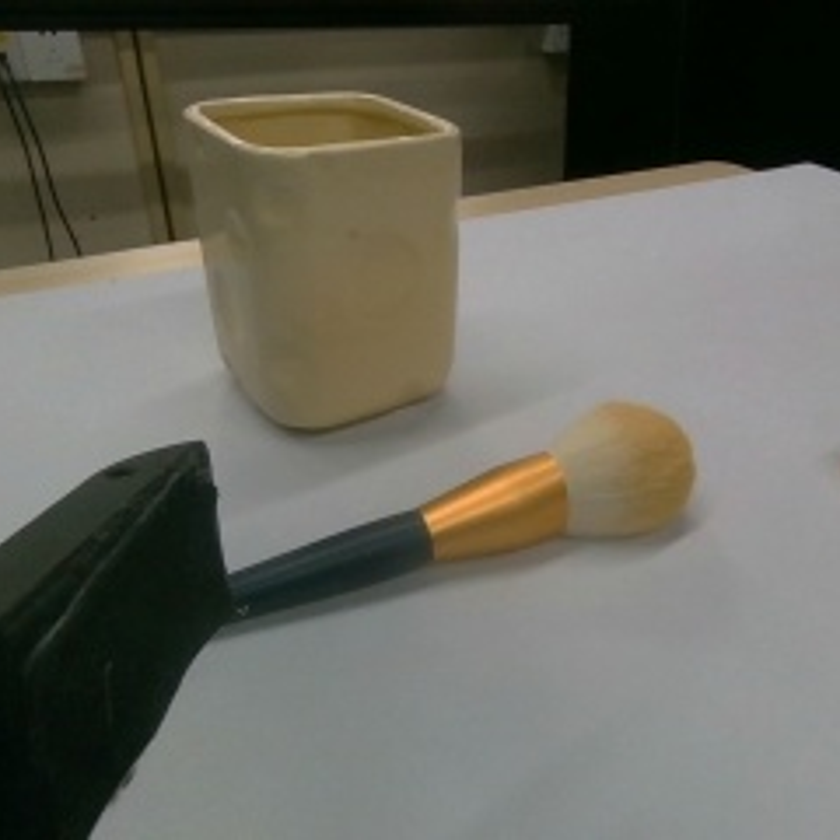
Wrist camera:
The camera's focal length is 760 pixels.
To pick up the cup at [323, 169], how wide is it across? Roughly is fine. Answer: 93 millimeters.
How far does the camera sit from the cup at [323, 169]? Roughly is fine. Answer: 238 millimeters.
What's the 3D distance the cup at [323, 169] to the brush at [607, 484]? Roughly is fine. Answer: 133 millimeters.
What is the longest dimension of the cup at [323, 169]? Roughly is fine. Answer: 133 millimeters.
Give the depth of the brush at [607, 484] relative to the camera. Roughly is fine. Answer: 240 millimeters.
